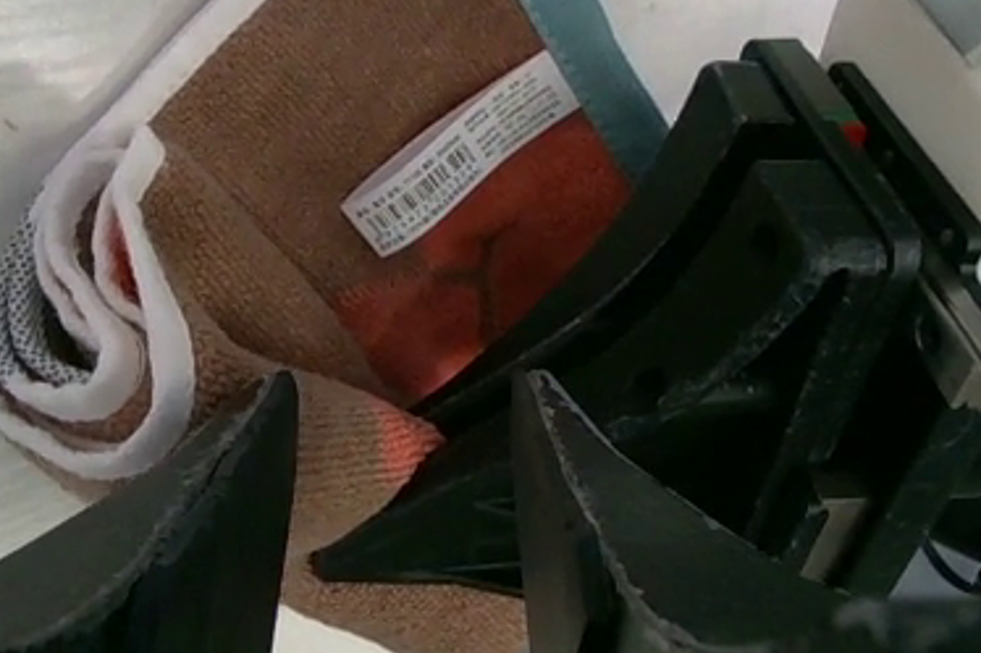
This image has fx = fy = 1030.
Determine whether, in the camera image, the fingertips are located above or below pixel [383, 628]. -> above
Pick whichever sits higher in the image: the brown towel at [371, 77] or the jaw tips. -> the brown towel at [371, 77]
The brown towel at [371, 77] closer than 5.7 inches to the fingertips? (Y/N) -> Y
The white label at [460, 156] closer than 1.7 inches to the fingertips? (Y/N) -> N
